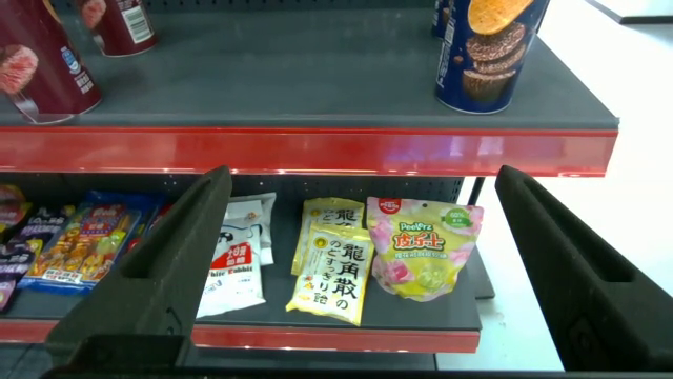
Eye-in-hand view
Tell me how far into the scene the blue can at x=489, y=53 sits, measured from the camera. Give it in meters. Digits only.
0.262
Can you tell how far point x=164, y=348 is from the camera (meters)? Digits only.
0.061
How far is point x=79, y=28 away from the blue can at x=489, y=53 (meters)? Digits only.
0.577
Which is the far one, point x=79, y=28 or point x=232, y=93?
point x=79, y=28
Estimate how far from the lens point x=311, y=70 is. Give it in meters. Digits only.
0.362
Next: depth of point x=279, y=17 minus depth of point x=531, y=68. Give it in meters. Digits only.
0.139
